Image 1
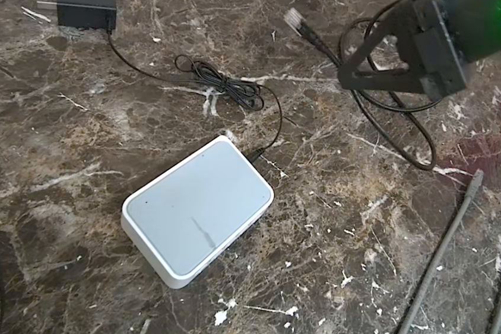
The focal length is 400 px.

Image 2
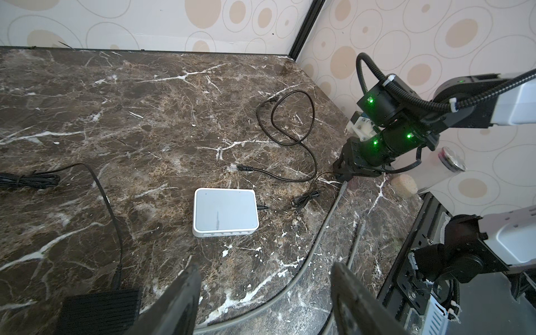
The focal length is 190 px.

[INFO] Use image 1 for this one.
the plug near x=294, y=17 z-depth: 49.8 cm
